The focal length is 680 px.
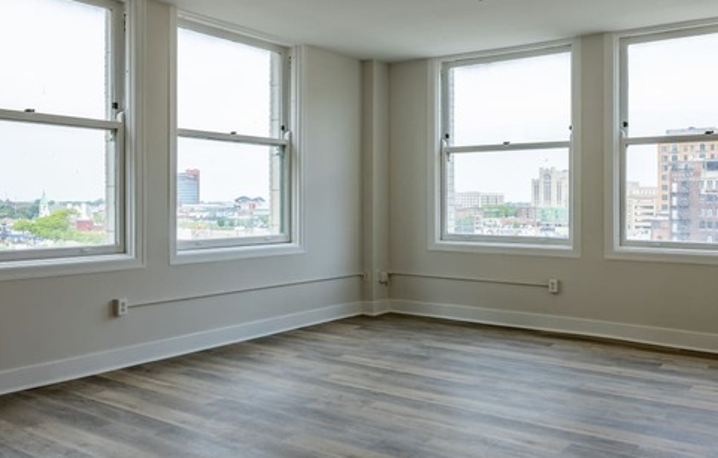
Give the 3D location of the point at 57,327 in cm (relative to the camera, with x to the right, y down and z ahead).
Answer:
(-188, 61, 427)

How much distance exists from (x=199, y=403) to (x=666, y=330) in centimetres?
364

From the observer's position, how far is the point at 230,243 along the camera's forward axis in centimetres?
558

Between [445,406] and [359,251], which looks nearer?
[445,406]

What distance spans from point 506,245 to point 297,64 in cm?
250

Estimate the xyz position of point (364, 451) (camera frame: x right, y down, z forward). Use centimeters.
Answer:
(3, 100, 307)

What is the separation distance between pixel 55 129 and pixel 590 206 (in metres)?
4.12

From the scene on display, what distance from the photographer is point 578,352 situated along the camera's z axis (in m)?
5.03

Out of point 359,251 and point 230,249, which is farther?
point 359,251

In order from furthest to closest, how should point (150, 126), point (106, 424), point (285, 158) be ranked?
point (285, 158)
point (150, 126)
point (106, 424)

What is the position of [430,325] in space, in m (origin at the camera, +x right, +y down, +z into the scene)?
(0.65, 0.88, 6.15)

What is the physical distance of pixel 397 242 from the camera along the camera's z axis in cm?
689

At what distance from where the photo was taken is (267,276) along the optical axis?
5.77 meters

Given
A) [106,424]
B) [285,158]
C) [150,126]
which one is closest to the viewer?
[106,424]

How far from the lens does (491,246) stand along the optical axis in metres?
6.27

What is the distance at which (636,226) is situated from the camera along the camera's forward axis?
5.54 m

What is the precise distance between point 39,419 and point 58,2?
2.61 m

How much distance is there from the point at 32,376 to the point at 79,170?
1348mm

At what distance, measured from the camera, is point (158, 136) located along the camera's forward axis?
487 centimetres

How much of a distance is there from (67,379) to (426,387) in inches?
88.0

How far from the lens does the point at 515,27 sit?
542 centimetres

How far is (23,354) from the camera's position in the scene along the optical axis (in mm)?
4093

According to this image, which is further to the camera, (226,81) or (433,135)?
(433,135)
